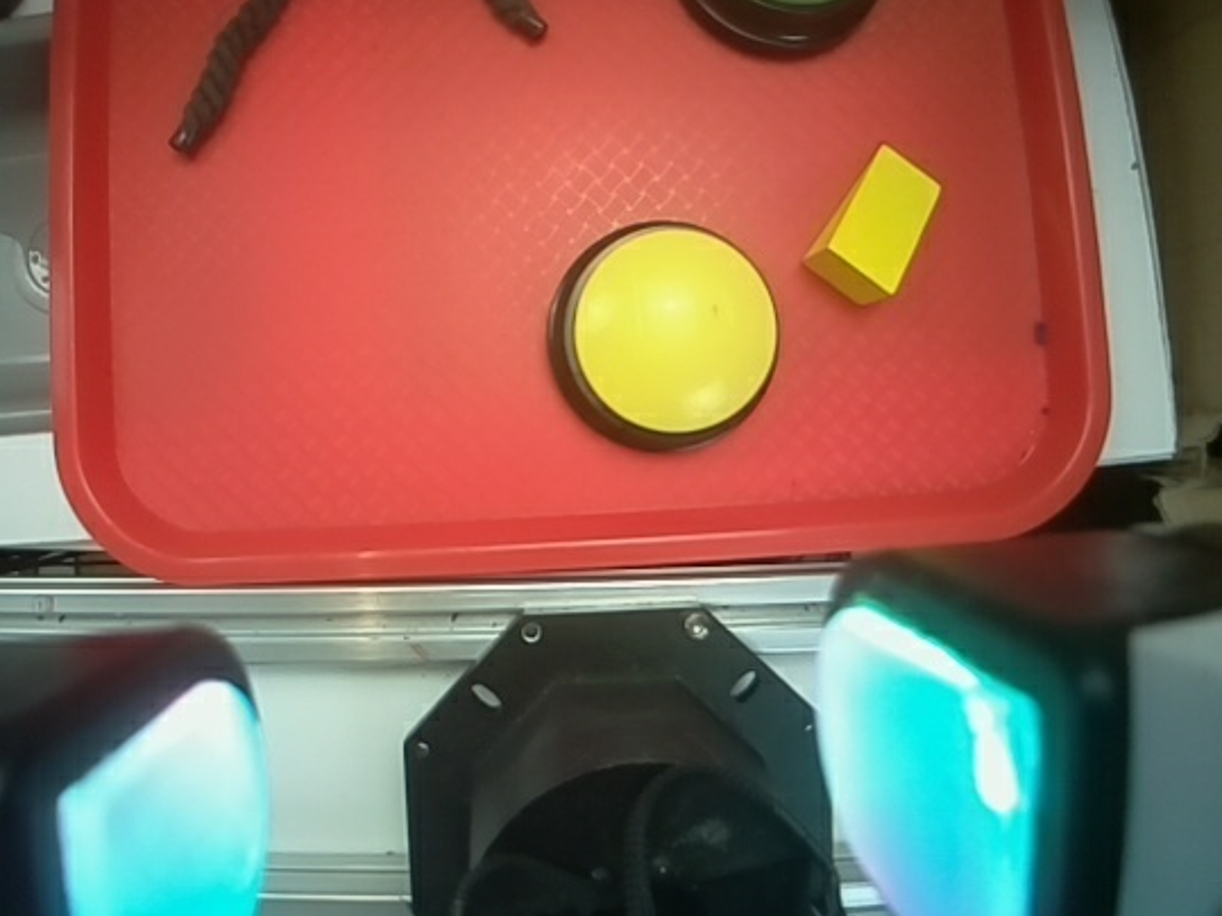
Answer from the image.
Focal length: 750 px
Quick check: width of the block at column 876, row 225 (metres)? Approximately 0.034 metres
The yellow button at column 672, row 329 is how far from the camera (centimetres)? Approximately 26.2 centimetres
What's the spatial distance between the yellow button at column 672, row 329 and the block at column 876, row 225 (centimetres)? Approximately 9.1 centimetres
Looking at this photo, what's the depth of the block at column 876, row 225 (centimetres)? Approximately 27.7 centimetres
